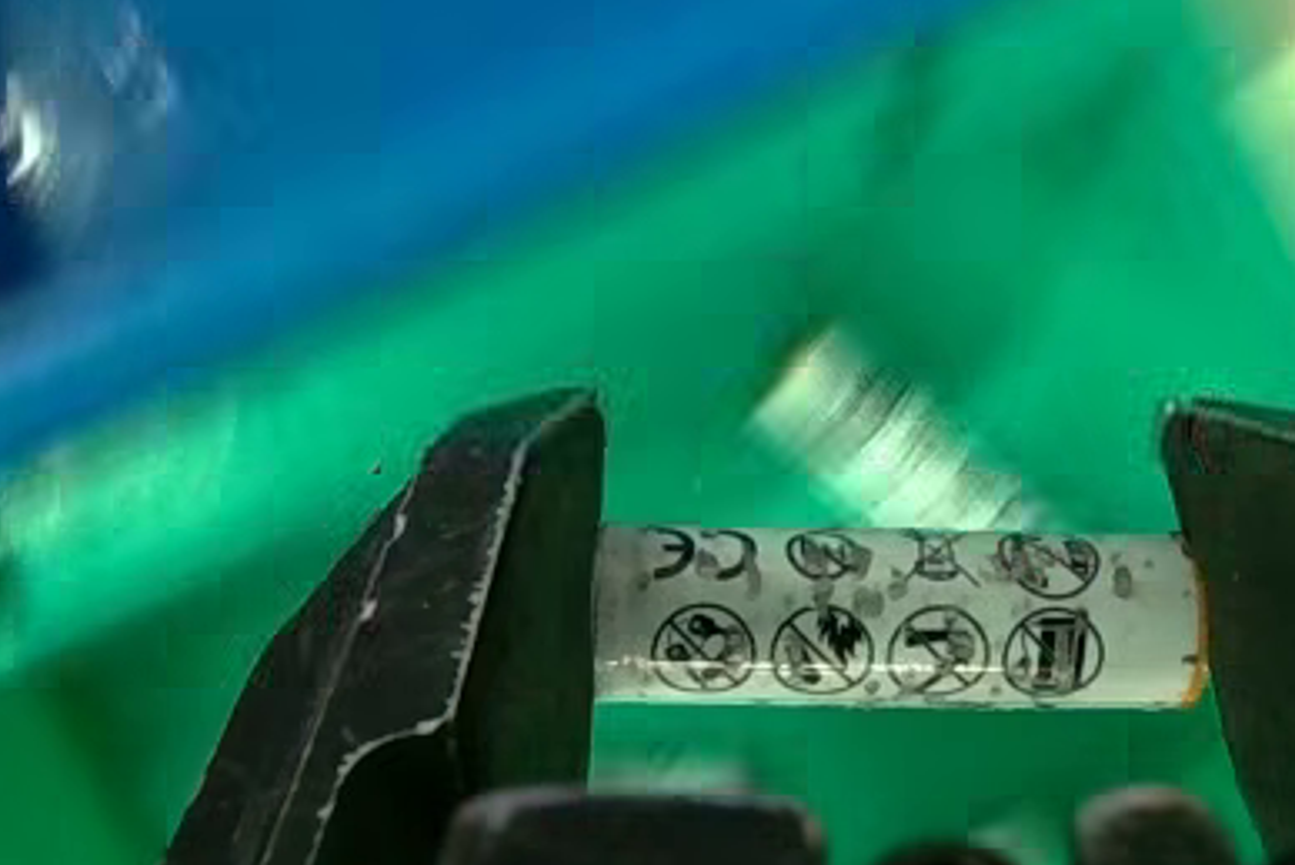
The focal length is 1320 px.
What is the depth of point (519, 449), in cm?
8.4
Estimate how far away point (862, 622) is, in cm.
10.2
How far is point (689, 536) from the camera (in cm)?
10.5
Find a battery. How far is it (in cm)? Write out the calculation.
Pixel: (709, 612)
Edges: (898, 703), (900, 533)
Span in the image = √((900 − 898)² + (703 − 533)²) = 170 px
Actual span ≈ 1.3 cm
Depth = focal length × actual span ÷ span in the image = 1320 × 1.3 ÷ 170 = 10.1 cm
